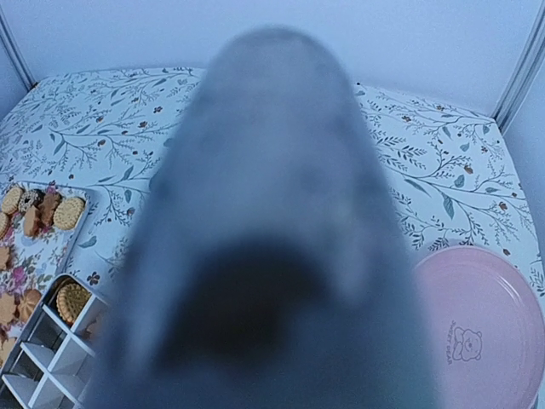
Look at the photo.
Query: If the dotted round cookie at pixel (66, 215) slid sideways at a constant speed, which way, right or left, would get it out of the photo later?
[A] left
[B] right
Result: B
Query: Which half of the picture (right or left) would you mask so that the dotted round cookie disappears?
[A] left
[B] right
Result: A
